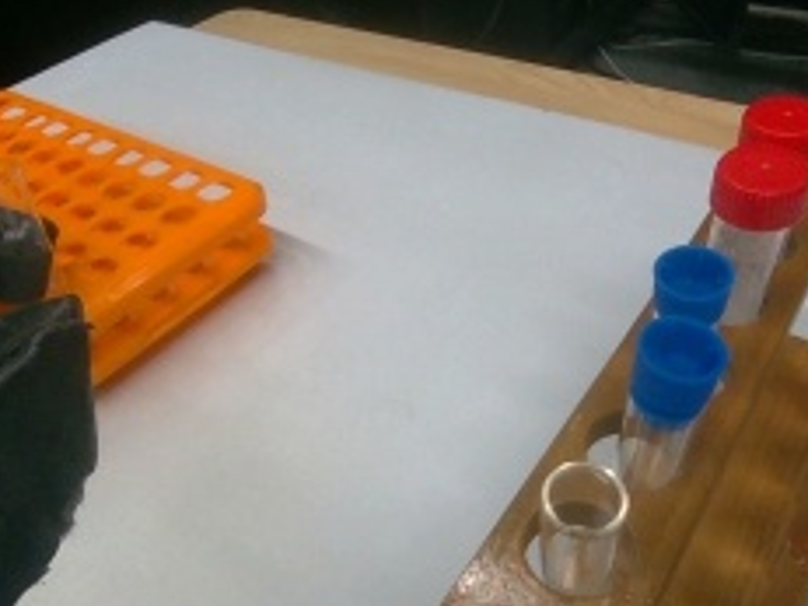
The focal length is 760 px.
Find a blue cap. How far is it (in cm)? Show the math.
Position in the image: (680, 362)
Edge pixels: (664, 424), (691, 318)
Span in pixels = sqrt((691 - 664)^2 + (424 - 318)^2) = 109 px
True span: about 2.1 cm
Depth = focal length * true span / span in pixels = 760 * 2.1 / 109 = 14.6 cm
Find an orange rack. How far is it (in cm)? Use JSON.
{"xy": [155, 215], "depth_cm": 34.4}
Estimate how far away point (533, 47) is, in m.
1.67
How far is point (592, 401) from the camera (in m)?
0.18
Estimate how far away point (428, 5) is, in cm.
162.6
